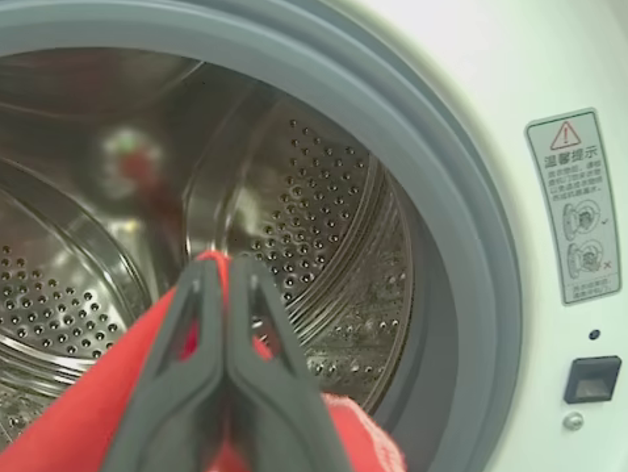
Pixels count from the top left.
Q: Which half of the photo should I crop off to keep the printed notice, left or right?
A: left
Q: If a crop mistakenly cut the printed notice out of the photo, which half was removed, right or left?
A: right
